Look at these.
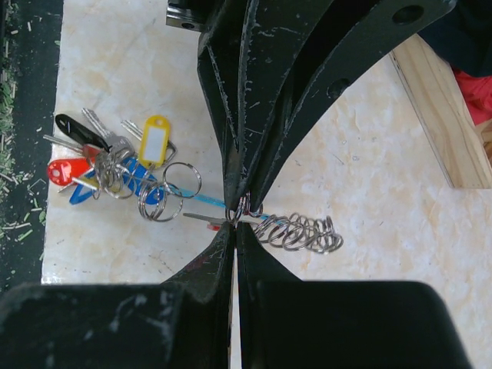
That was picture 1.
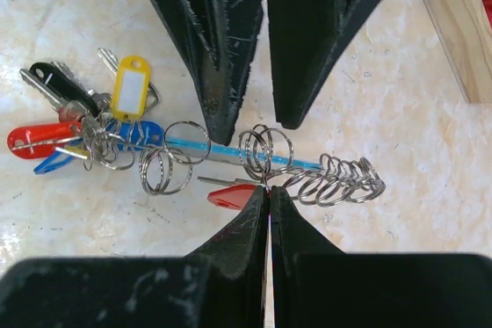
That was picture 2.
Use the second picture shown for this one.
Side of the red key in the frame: left.
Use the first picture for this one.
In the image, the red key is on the left.
